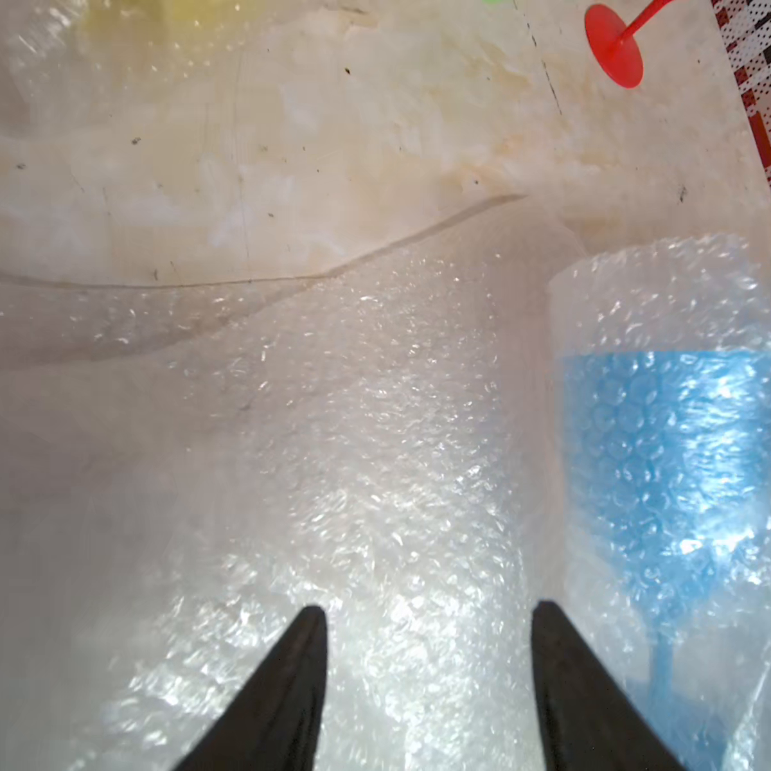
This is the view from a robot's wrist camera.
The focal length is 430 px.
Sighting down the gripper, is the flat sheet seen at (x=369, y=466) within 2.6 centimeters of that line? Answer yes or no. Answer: No.
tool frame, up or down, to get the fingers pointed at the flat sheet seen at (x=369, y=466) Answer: down
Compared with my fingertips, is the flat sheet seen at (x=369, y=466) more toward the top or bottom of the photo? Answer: Top.
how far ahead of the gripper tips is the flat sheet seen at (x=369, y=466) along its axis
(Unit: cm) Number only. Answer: 10.2
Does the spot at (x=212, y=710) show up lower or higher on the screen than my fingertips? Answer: Lower.
